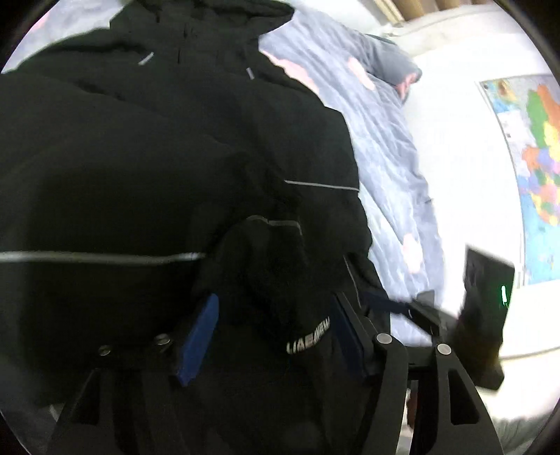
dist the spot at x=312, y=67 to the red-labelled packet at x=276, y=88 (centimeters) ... red-labelled packet not found
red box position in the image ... not in view
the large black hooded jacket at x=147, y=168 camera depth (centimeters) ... 13.5
